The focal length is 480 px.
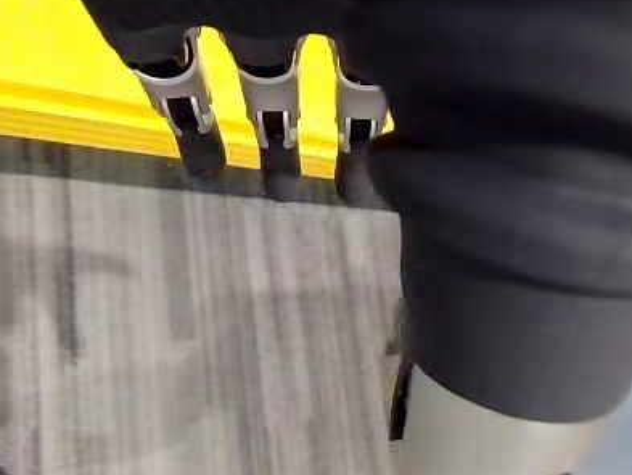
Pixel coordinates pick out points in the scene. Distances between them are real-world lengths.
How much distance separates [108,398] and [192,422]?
0.288 feet

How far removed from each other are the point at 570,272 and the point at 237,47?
3.71 inches

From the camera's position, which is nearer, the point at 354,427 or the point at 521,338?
the point at 521,338

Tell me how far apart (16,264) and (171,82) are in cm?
47.9

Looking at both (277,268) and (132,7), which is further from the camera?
(277,268)

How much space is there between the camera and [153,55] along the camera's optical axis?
127mm

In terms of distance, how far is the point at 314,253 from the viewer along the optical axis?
668 millimetres

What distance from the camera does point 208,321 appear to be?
0.589m

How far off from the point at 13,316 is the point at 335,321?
0.346 m

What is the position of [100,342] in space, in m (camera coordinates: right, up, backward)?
(-0.223, -0.111, -0.544)

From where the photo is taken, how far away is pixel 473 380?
0.212 feet

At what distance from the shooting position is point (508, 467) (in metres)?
0.059

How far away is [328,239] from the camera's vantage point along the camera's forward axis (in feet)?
2.246

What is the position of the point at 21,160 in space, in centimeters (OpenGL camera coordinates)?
(-30.7, 8.0, -57.2)

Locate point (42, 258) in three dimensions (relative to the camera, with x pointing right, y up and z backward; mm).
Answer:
(-279, -24, -550)

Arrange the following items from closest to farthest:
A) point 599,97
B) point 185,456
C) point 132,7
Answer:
point 599,97 → point 132,7 → point 185,456

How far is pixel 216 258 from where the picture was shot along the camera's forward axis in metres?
0.616

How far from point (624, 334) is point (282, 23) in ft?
0.222

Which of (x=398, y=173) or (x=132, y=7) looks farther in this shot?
(x=132, y=7)

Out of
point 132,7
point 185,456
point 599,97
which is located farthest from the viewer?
point 185,456

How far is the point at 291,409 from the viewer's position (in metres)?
0.593

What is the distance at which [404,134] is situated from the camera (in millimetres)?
61

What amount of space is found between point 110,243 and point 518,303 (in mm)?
576
